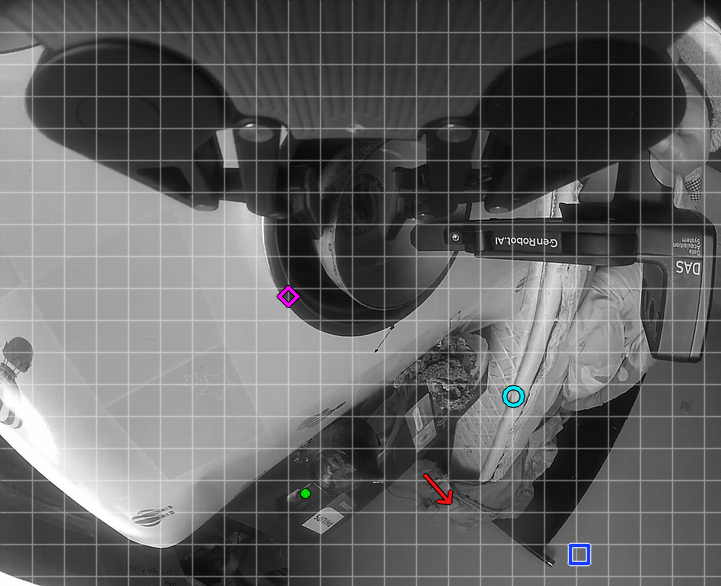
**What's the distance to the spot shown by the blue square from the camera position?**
About 103.1 cm

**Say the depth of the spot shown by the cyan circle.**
About 81.3 cm

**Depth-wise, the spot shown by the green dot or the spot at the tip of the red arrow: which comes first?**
The spot shown by the green dot

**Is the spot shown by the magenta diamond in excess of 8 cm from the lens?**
Yep

